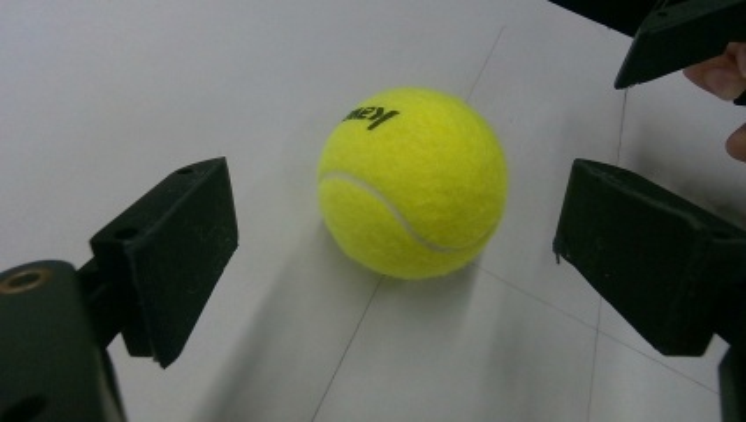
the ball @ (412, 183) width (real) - 6.0 cm
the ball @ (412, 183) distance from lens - 10.6 cm
